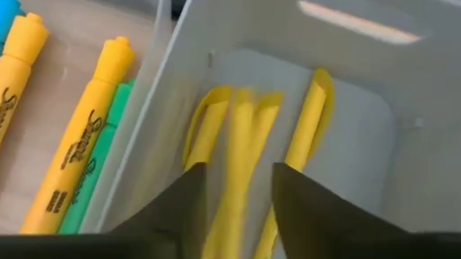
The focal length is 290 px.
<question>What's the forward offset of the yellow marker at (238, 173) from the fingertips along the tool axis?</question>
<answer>about 4.6 cm</answer>
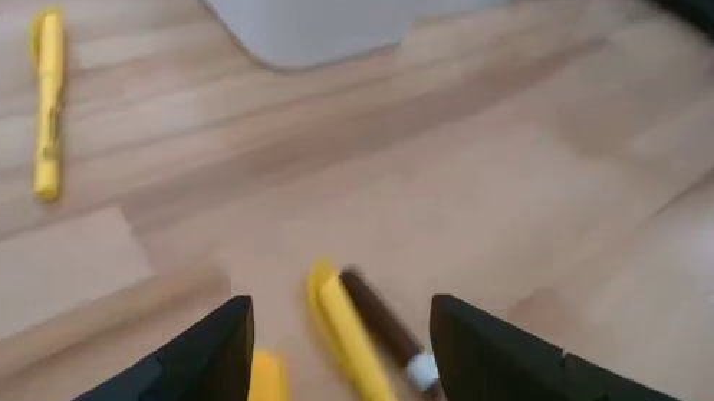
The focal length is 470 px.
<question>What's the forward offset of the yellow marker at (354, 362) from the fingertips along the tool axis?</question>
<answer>about 6.0 cm</answer>
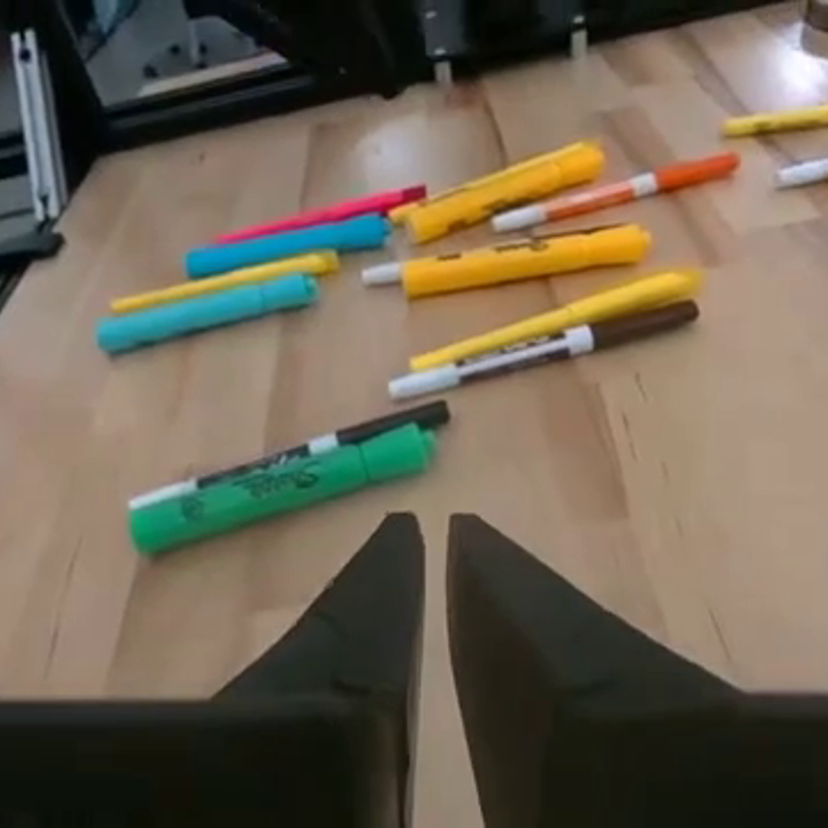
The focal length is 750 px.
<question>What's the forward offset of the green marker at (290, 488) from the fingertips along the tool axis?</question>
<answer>about 16.5 cm</answer>
